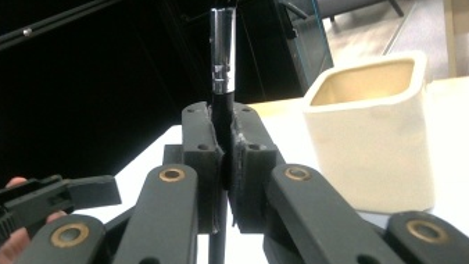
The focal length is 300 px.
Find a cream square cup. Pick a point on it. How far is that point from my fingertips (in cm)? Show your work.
Where the fingertips would meet: at (219, 155), depth: about 11.2 cm
Cream square cup: at (393, 77), depth: about 25.1 cm
Forward = object depth - fingertip depth = 25.1 - 11.2 = 13.9 cm
Right of the fingertips: about 15.7 cm
Down from the fingertips: about -5.7 cm
Total distance = sqrt(forward^2 + right^2 + down^2) = sqrt(13.9^2 + 15.7^2 + (-5.7)^2) = 21.7 cm
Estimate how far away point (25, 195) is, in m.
0.224
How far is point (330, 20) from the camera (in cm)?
361.6
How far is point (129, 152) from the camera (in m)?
1.378
